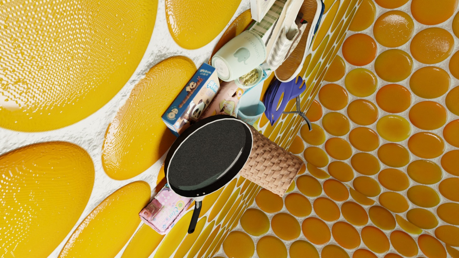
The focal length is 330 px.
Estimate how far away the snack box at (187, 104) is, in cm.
70.0
